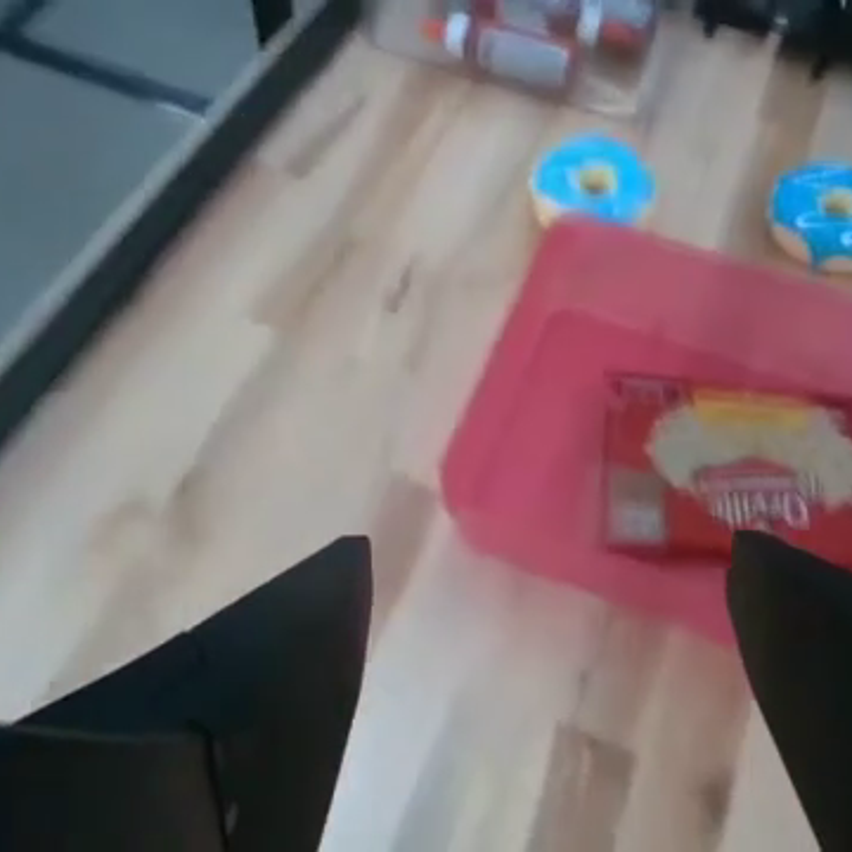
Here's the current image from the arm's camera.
Input: Work out how far left or right the red popcorn packet is from the claw. Measure in centimeters. Format: JSON Use signs: + is left.
Output: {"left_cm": -15.0}
Input: Work out how far left or right the pink bin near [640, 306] is from the claw. Measure in centimeters. Format: JSON Positive means left.
Output: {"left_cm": -7.7}
Input: How far ahead along the tool axis is the pink bin from the TCP, in centimeters? Format: JSON
Output: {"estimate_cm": 35.5}
Input: How far forward, along the gripper's axis, is the red popcorn packet from the tips of the jaws, in centimeters? Format: JSON
Output: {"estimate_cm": 28.0}
